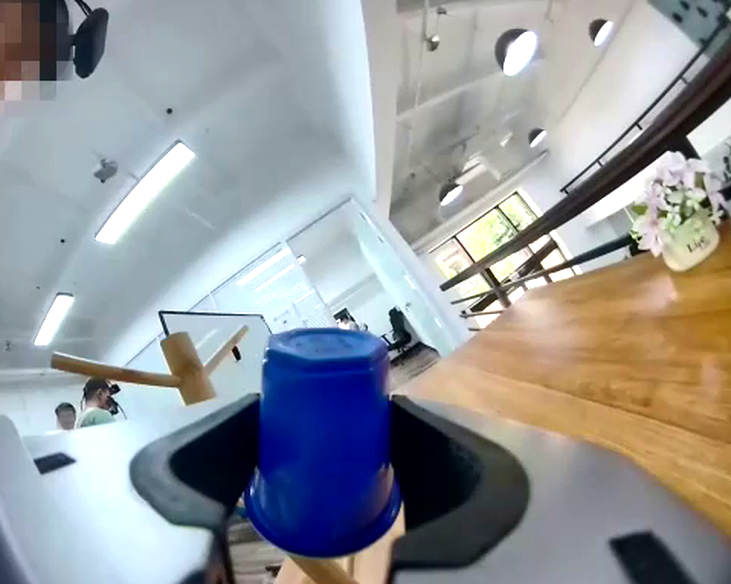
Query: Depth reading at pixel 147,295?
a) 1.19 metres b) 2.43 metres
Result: b
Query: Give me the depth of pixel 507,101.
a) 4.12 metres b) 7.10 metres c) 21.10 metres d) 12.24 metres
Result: a
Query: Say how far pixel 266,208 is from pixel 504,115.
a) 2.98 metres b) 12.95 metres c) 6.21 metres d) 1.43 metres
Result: c
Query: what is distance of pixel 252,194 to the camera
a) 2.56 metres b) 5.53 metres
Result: a
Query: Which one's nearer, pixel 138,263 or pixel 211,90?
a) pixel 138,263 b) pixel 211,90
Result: b
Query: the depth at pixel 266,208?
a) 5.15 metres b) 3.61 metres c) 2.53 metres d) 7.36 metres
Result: c
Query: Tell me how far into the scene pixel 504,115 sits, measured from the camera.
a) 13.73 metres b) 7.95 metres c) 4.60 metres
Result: c
